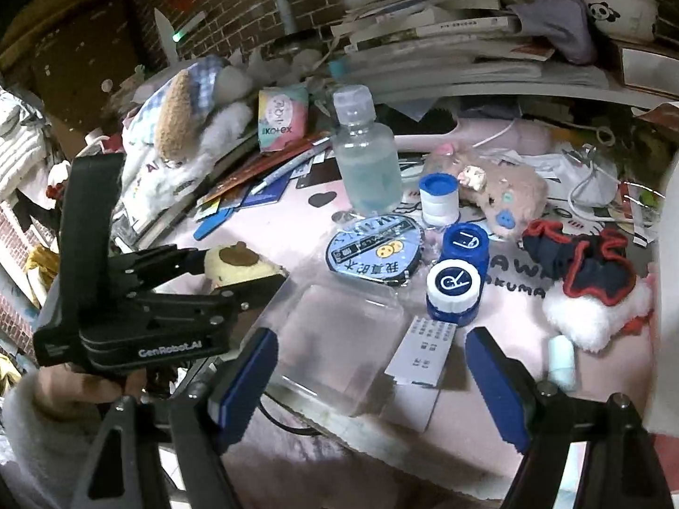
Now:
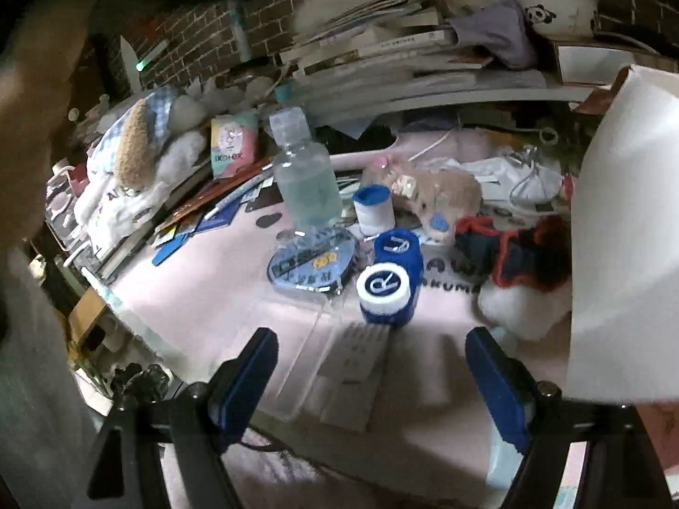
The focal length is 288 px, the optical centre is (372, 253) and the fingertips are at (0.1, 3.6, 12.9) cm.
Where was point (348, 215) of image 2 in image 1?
[408, 201]
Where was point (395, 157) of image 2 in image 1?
[461, 146]
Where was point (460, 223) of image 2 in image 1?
[531, 225]
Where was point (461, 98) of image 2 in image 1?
[524, 89]
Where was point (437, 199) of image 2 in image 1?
[504, 195]
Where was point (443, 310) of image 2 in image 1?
[506, 311]
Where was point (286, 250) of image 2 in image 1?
[346, 235]
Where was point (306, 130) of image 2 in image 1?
[372, 111]
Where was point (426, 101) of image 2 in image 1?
[488, 89]
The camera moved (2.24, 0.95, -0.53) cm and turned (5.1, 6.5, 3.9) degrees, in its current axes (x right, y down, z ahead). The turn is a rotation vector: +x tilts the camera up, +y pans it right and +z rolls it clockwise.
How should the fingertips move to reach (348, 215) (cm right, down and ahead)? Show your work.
Same point in image 1: (408, 201)
Lens distortion: small
With the camera's turn undone = (408, 201) rotated by (-5.1, -6.5, -3.9) degrees = (372, 226)
Disparity in x = 372 - 348 = 24 px
Pixels from centre = 372 - 372 = 0 px
Depth = (focal length * move right - pixels from centre * move ahead) / disparity = (288 * 2.24 - 0 * (-0.53)) / 24 = (645.12 - 0) / 24 = 645.12 / 24 = 26.9 cm
Right of the camera = (x - centre x) * depth / focal length = (348 - 372) * 26.9 / 288 = -2.2 cm
Down from the camera = (y - centre y) * depth / focal length = (215 - 253) * 26.9 / 288 = -3.5 cm
Offset = (right, down, depth) - fingertips = (-2.2, -3.5, 26.9) - (0.1, 3.6, 12.9) = (-2.3, -7.1, 14.0) cm
Between the fingers? no
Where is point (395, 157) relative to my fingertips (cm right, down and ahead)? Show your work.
Same point in image 1: (461, 146)
Lens distortion: too large to triangulate
Depth by eye ≈ 23.7 cm
Right of the camera ≈ 1.9 cm
Down from the camera ≈ -8.2 cm
Offset = (right, down, depth) - fingertips = (1.9, -8.2, 23.7) - (0.1, 3.6, 12.9) = (1.8, -11.8, 10.8) cm
Between the fingers? no
